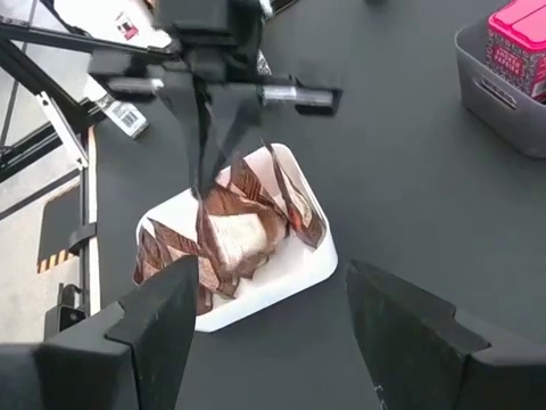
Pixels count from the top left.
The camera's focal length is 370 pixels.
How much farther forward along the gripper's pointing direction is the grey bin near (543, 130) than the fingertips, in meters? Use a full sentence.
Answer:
The fingertips would come level with the grey bin near (543, 130) after a forward move of 0.220 meters.
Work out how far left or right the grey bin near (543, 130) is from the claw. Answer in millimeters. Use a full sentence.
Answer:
In the left-right direction, the grey bin near (543, 130) is displaced from the claw by 249 millimeters to the right.
